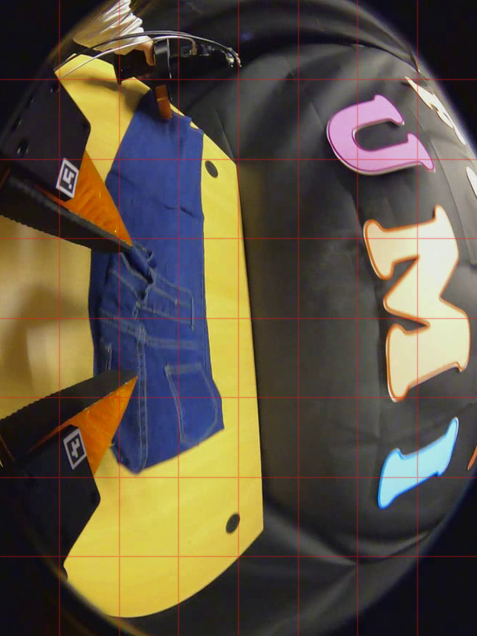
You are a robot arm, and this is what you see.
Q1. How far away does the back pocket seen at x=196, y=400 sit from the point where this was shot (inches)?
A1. 13.9 in

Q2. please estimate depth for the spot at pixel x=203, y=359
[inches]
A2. 15.5 in

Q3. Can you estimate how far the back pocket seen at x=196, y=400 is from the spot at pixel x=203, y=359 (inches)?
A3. 2.9 in

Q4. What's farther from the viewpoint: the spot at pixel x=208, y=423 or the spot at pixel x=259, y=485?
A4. the spot at pixel x=259, y=485

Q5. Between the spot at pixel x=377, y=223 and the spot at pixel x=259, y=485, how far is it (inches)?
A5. 28.2 in

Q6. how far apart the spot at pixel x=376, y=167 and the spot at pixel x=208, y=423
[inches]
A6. 25.9 in

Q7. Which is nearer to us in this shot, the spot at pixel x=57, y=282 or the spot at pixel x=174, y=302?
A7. the spot at pixel x=57, y=282

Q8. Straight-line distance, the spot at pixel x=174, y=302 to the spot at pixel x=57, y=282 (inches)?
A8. 8.2 in

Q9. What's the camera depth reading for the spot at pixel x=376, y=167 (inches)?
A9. 13.6 in

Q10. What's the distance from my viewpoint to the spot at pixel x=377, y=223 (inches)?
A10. 14.5 in

